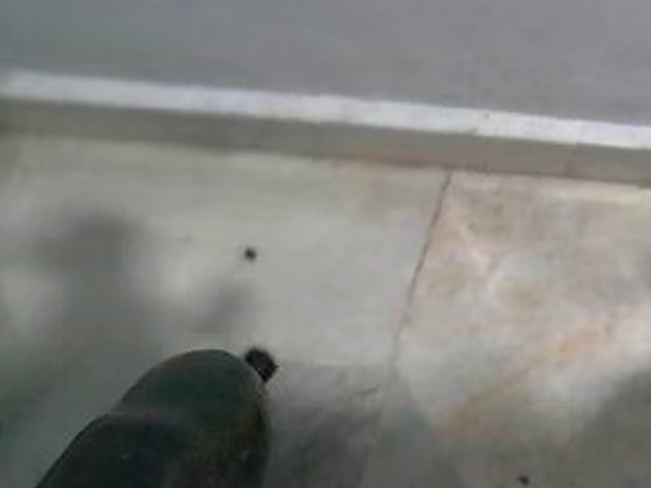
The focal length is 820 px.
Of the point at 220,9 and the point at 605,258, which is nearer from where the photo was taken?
the point at 220,9

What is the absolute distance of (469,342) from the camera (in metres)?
0.654

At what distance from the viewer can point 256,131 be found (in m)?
0.668

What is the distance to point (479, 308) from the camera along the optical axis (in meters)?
0.658

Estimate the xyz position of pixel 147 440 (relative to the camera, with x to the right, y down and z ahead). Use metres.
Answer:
(-0.016, 0.018, 0.076)

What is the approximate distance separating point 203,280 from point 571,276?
0.990 feet

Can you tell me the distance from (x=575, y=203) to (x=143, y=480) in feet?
2.073

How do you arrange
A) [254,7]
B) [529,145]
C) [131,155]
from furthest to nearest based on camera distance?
[131,155]
[529,145]
[254,7]

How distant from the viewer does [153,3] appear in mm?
519

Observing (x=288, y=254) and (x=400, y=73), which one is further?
(x=288, y=254)

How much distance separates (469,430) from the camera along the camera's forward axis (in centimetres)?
63.9

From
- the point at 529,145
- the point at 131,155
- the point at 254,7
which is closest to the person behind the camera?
the point at 254,7

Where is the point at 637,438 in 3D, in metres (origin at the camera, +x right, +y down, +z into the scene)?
(0.250, 0.156, 0.616)

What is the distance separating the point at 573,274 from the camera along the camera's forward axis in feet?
2.135

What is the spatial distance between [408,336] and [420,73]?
218 mm

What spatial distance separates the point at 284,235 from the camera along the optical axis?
689 mm

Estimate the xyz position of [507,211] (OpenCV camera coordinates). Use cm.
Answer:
(15.1, -2.7, 66.9)

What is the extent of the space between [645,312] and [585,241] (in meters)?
0.076

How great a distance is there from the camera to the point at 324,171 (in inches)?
27.29

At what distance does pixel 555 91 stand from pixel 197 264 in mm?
322

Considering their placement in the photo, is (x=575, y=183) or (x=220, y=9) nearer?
(x=220, y=9)

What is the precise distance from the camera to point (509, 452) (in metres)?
0.631

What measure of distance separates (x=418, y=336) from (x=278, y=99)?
213 millimetres
